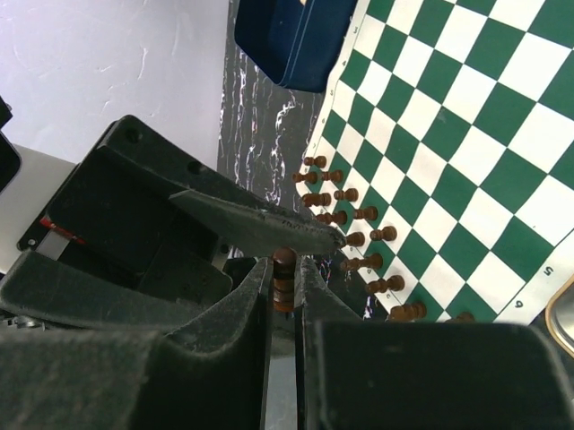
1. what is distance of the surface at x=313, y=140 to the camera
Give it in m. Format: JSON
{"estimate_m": 0.512}
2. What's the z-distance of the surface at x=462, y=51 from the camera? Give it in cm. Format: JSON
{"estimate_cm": 31.6}
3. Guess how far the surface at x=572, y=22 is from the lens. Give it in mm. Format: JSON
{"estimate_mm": 244}
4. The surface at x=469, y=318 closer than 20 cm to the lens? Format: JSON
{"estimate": false}
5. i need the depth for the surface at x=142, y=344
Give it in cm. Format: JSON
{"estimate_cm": 3.6}
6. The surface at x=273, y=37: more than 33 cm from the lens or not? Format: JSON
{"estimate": true}
